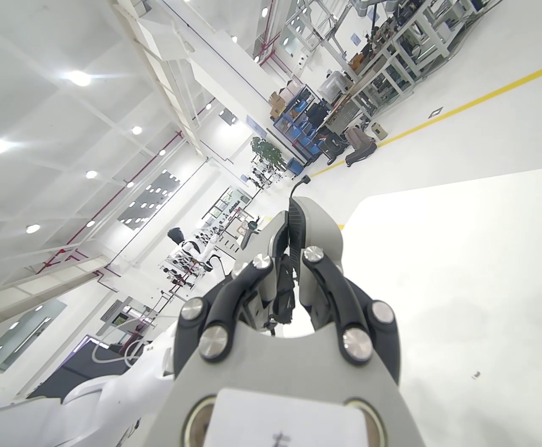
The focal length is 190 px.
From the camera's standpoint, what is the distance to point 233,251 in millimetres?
3589

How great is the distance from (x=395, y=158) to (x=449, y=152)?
1.955 feet

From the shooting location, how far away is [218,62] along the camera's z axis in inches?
148.30

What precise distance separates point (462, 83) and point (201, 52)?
426.5 centimetres

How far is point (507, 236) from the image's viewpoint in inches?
12.63

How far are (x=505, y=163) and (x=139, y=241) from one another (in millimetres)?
7878

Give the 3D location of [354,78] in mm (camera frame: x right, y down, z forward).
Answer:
(1265, -2466, 3560)

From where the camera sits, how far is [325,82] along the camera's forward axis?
3.773 metres

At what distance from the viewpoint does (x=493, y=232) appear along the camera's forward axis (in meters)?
0.342

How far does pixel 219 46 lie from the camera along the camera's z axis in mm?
3745

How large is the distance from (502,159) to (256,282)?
1.714 meters

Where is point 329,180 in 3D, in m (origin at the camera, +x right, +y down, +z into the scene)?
(0.741, -0.503, 3.314)

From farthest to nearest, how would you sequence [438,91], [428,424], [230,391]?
1. [438,91]
2. [428,424]
3. [230,391]

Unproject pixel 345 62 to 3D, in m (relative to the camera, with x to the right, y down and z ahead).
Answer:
(1.082, -2.736, 3.518)

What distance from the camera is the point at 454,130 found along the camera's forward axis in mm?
1624

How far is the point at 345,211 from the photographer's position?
2212 mm

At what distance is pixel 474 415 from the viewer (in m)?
0.229

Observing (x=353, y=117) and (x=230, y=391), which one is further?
(x=353, y=117)

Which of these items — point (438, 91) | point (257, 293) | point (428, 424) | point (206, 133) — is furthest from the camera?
point (206, 133)

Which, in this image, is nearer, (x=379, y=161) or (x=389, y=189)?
(x=389, y=189)

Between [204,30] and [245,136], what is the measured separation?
2862mm

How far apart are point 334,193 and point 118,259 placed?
274.17 inches

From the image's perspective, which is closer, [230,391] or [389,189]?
[230,391]
